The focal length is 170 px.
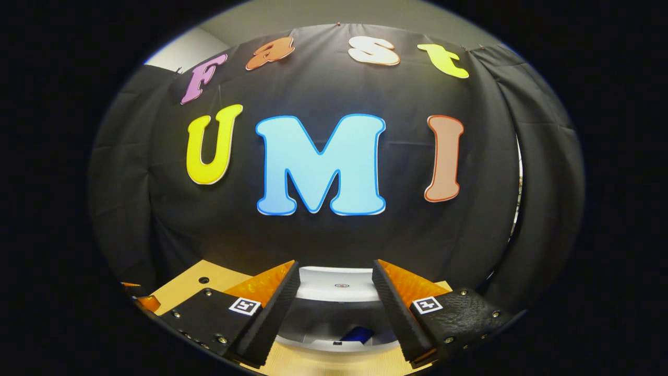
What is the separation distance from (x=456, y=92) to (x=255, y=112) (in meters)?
0.657

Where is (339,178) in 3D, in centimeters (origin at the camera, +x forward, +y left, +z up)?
(39.6, -0.8, 4.0)

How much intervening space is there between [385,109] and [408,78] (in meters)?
0.177

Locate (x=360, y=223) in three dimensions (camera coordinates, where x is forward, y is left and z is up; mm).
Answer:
(437, -67, -90)

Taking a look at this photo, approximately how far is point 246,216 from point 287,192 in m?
0.175

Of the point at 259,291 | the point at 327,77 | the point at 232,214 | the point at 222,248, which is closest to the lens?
the point at 259,291

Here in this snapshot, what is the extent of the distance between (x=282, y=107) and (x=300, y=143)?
14.5cm

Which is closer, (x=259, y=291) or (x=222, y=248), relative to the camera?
(x=259, y=291)

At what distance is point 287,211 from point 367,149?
0.893 ft

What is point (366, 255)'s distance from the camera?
466 mm

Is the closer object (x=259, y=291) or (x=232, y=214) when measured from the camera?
(x=259, y=291)

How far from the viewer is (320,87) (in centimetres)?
37.5

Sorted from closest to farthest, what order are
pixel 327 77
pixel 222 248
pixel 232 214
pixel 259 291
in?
pixel 259 291 < pixel 327 77 < pixel 232 214 < pixel 222 248

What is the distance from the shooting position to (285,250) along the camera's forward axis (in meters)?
0.474

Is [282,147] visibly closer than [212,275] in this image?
Yes

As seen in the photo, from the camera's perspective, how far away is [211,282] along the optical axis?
1.431ft

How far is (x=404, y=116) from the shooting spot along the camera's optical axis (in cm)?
37.8

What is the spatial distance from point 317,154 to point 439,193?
36.3 centimetres

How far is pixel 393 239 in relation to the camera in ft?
1.496

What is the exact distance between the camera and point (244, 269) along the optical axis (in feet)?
1.739

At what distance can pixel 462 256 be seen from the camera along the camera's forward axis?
452 mm

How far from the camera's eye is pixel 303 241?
460mm

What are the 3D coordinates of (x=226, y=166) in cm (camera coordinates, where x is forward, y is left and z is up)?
(41.6, 32.7, 9.3)
